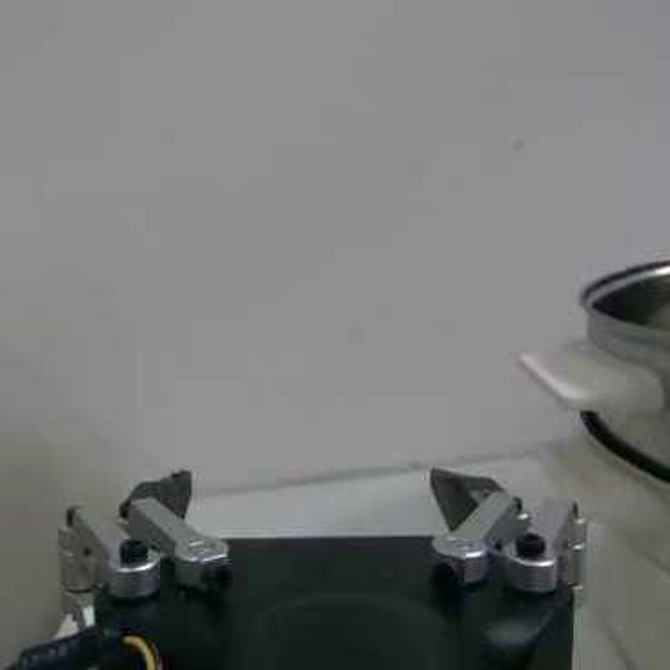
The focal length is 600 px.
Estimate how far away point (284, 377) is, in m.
0.648
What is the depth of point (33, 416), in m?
0.672
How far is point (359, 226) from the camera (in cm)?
60.6
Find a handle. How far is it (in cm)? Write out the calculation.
Pixel: (590, 379)
Opposite edges: (528, 373), (655, 377)
Size in the image = √((655 - 528)² + (377 - 373)²) = 127 px
True size ≈ 6.3 cm
Distance from the camera = focal length · true size / size in the image = 600 · 6.3 / 127 = 29.8 cm
